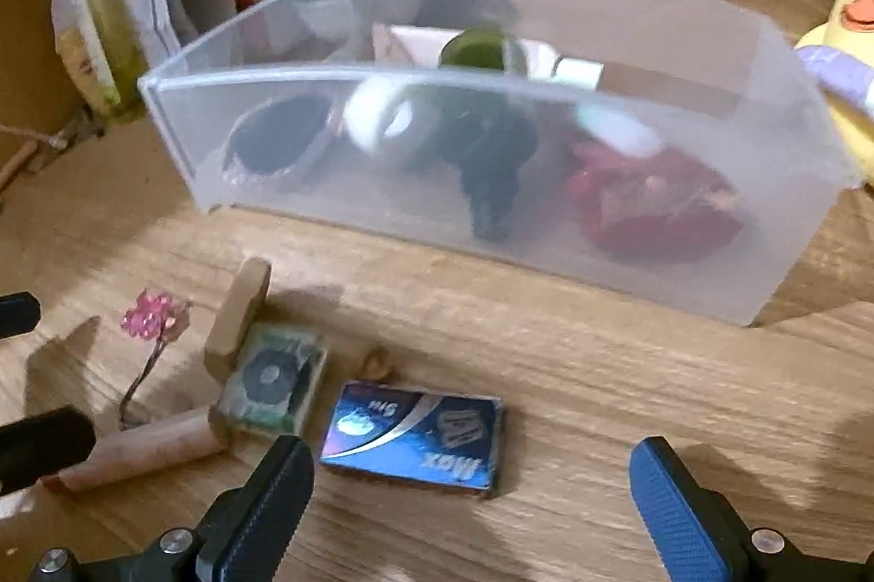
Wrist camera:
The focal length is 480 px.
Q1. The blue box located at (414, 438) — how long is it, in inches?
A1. I make the blue box located at (414, 438) about 1.9 in.

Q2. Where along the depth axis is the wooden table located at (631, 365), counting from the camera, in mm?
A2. I'd estimate 145 mm.

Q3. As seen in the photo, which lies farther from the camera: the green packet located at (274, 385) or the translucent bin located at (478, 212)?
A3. The farther one is the translucent bin.

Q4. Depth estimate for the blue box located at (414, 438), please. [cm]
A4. Somewhere near 12.7 cm.

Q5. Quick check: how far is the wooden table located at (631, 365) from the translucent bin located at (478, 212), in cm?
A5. Close to 7.1 cm.

